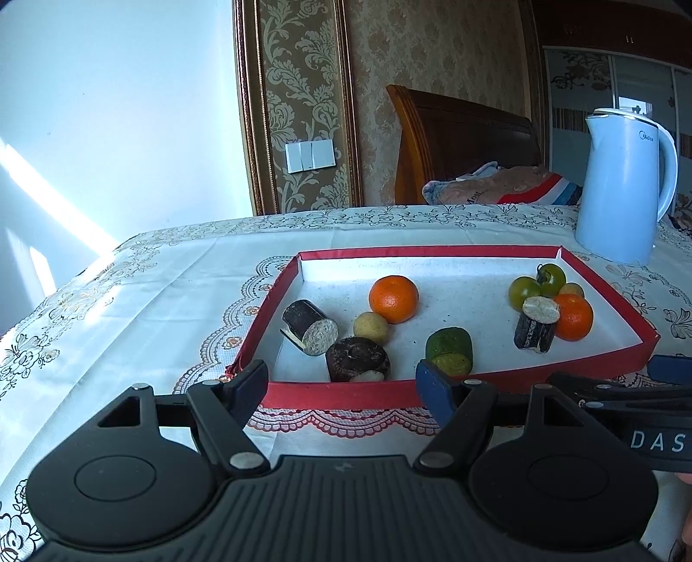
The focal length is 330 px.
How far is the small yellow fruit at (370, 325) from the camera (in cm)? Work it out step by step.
Real size ≈ 2.8 cm
Opposite edges: (354, 320), (389, 332)
Size in pixels = √((389 - 354)² + (332 - 320)²) = 37 px
Distance from the camera = focal length × real size / size in pixels = 330 × 2.8 / 37 = 25.0 cm
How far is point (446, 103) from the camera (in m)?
1.277
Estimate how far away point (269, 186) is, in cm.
87.0
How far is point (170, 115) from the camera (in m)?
0.672
